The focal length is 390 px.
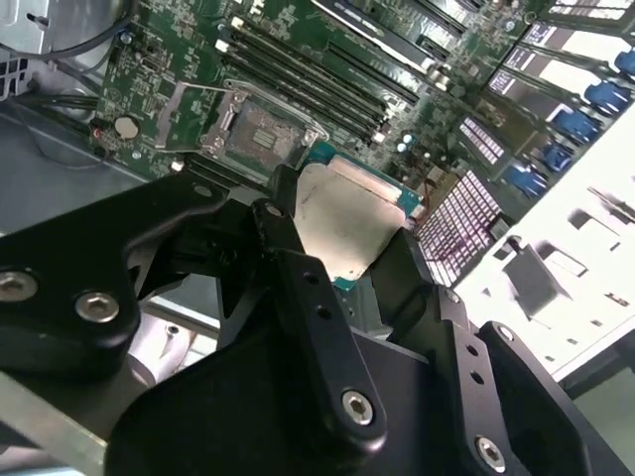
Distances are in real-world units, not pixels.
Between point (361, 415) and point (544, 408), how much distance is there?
0.058 m

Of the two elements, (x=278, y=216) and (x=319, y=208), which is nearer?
(x=278, y=216)

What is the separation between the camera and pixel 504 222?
0.246 metres

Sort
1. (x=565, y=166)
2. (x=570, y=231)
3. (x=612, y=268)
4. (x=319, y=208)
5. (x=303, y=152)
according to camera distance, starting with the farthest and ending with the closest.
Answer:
(x=612, y=268), (x=570, y=231), (x=303, y=152), (x=565, y=166), (x=319, y=208)

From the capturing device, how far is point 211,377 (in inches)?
2.60

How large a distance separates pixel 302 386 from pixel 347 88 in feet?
1.020

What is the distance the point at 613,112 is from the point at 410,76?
0.158m

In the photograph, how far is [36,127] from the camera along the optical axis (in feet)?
1.164

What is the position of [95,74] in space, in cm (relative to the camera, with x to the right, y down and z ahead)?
(-19.8, -14.4, 34.9)

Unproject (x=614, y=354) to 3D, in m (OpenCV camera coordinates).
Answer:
(1.299, 0.520, 1.689)

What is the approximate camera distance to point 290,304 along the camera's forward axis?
0.079 meters

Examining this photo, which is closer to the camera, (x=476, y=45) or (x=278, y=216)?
(x=278, y=216)

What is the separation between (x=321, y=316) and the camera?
0.082 meters

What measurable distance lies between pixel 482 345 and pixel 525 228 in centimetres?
16.1

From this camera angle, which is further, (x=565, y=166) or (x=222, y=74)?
(x=222, y=74)

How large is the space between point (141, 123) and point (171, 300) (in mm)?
179

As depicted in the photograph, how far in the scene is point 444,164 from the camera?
367 millimetres

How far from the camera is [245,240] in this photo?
0.108 m

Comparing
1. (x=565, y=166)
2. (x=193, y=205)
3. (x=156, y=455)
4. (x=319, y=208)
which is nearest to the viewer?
(x=156, y=455)

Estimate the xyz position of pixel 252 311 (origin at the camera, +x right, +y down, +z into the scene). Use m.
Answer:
(-0.015, 0.019, 0.095)

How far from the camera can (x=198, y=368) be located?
67mm

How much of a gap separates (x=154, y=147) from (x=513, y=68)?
31.9 cm

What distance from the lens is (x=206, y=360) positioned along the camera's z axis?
0.069 m
